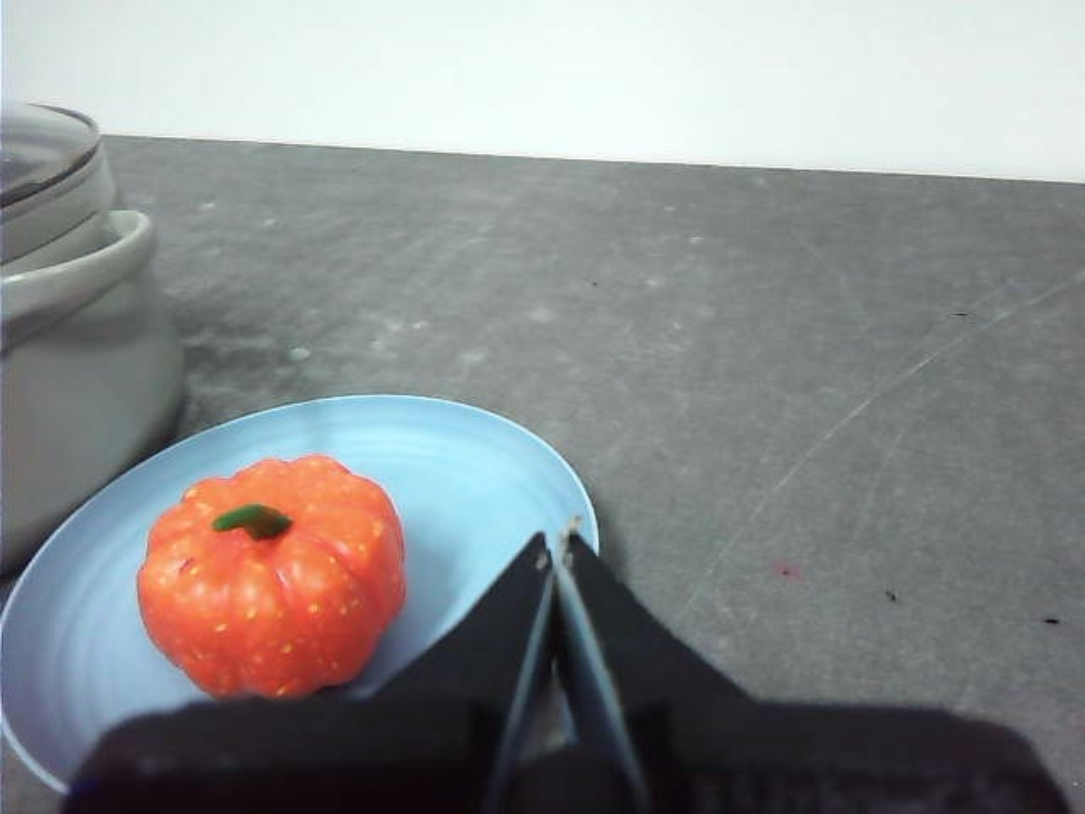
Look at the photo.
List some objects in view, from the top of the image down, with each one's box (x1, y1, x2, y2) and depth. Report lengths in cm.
- gray pot: [0, 105, 183, 571], 28.4 cm
- light blue plate: [0, 395, 598, 792], 32.9 cm
- orange pumpkin: [137, 454, 405, 697], 21.9 cm

